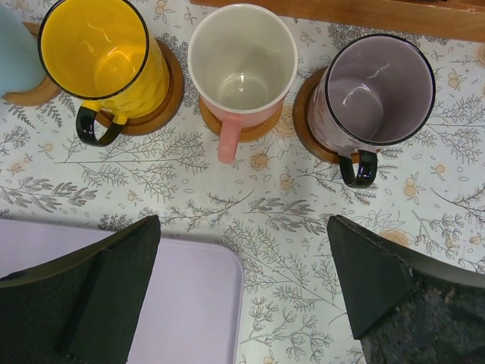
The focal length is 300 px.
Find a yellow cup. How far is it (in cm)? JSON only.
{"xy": [100, 52], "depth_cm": 29.2}
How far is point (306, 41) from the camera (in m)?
0.327
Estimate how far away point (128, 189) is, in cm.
32.5
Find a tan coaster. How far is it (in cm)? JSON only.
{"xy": [147, 124], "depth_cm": 31.5}
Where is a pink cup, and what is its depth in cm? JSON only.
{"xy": [243, 54], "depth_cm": 27.9}
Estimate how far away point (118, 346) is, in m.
0.102
